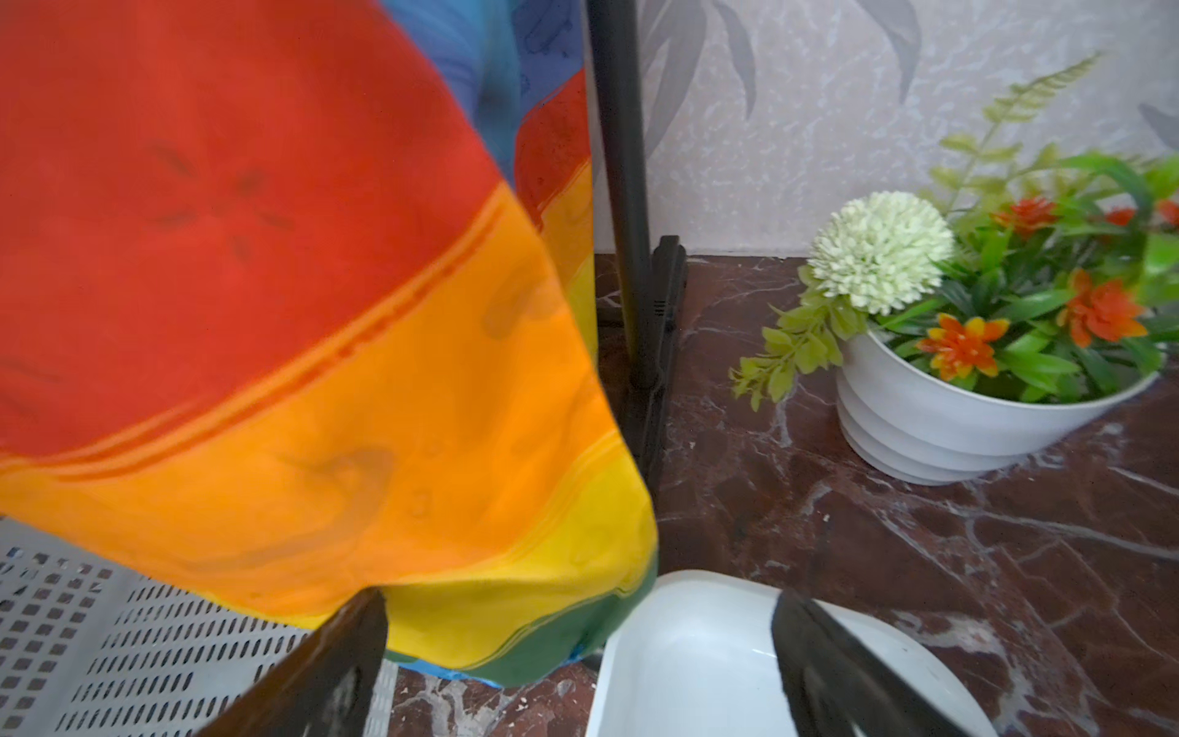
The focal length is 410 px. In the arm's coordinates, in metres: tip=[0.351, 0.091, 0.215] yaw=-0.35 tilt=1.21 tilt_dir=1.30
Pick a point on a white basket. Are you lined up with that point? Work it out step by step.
White basket: at (124, 658)
Where the gripper would land if it went straight down: (646, 710)
Error right in the image ≈ -0.400 m
Error up in the image ≈ 0.032 m
Image right, in the arm's axes = (cos(yaw), sin(yaw)) = (cos(-0.35), sin(-0.35)) = (0.939, -0.343)
Image up, in the arm's axes = (-sin(yaw), cos(yaw)) = (0.343, 0.939)
Move = error right · image right + error up · image up = -0.400 · (0.939, -0.343) + 0.032 · (0.343, 0.939) = (-0.365, 0.167) m
New position = tip + move = (0.351, 0.091) + (-0.365, 0.167) = (-0.014, 0.258) m
Distance to move = √((-0.365)² + 0.167²) = 0.401 m
Lined up (within 0.02 m)? 0.401 ≥ 0.02, so no
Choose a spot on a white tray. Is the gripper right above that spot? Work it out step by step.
White tray: at (689, 679)
Where the gripper would land if it went straight down: (646, 710)
Error right in the image ≈ 0.026 m
Error up in the image ≈ 0.014 m
Image right, in the arm's axes = (cos(yaw), sin(yaw)) = (cos(-0.35), sin(-0.35)) = (0.939, -0.343)
Image up, in the arm's axes = (-sin(yaw), cos(yaw)) = (0.343, 0.939)
Move = error right · image right + error up · image up = 0.026 · (0.939, -0.343) + 0.014 · (0.343, 0.939) = (0.029, 0.004) m
New position = tip + move = (0.351, 0.091) + (0.029, 0.004) = (0.380, 0.095) m
Distance to move = √(0.029² + 0.004²) = 0.029 m
Lined up (within 0.02 m)? 0.029 ≥ 0.02, so no
